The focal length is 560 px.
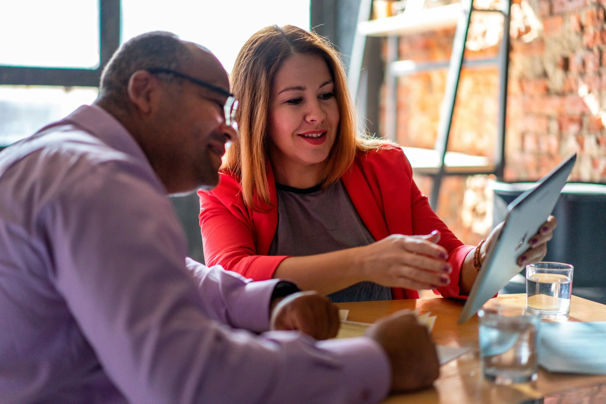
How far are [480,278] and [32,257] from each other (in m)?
0.67

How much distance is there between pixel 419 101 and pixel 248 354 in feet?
11.2

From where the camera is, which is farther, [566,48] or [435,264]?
[566,48]

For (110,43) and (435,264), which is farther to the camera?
(110,43)

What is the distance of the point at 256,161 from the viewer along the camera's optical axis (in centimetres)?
159

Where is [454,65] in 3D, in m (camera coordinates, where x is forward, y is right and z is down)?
(2.71, 0.73, -0.66)

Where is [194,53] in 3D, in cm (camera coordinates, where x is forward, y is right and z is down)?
(83, -16, -22)

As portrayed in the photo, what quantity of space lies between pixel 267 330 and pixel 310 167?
790 mm

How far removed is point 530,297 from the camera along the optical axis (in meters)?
1.16

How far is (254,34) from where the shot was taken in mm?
1666

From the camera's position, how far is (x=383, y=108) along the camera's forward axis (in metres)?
3.97

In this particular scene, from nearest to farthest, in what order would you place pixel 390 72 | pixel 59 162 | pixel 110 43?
1. pixel 59 162
2. pixel 110 43
3. pixel 390 72

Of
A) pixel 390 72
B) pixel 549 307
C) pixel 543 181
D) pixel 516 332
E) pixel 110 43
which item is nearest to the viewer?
pixel 516 332

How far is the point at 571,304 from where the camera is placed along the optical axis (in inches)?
48.8

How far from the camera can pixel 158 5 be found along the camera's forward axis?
3.34 metres

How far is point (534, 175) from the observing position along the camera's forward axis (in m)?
2.88

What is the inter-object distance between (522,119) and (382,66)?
122cm

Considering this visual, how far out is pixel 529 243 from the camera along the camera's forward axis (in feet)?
3.59

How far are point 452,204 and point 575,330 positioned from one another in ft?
8.53

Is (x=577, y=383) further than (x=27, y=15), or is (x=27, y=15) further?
(x=27, y=15)

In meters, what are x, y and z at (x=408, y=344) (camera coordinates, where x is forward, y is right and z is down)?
(0.72, 0.13, 0.18)

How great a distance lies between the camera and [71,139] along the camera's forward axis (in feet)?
2.22

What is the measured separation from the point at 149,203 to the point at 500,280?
72 centimetres
